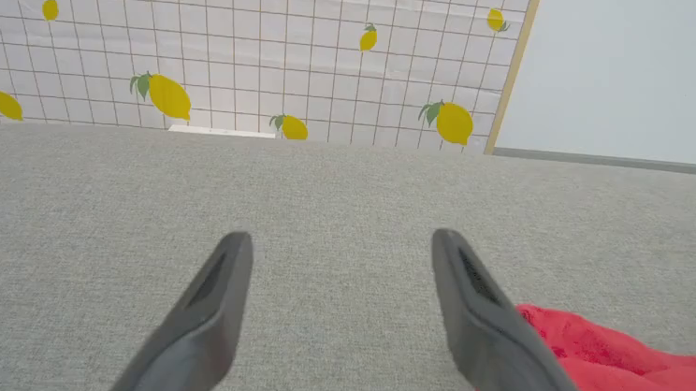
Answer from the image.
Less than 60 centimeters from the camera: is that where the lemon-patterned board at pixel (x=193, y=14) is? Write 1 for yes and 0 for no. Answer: 0
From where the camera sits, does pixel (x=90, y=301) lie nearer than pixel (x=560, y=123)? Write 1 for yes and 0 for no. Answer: 1
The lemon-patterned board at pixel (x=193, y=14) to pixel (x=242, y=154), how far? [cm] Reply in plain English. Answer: My estimate is 56.0 centimeters.
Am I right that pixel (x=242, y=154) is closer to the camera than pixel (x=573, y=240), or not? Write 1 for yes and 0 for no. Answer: 0
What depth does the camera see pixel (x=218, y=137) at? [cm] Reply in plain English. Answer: Pixel (x=218, y=137) sits about 45.4 centimeters away.
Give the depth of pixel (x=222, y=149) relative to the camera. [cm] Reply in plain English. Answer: Close to 41.7 centimeters.
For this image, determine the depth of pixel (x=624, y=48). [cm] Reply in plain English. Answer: It's 109.8 centimeters away.
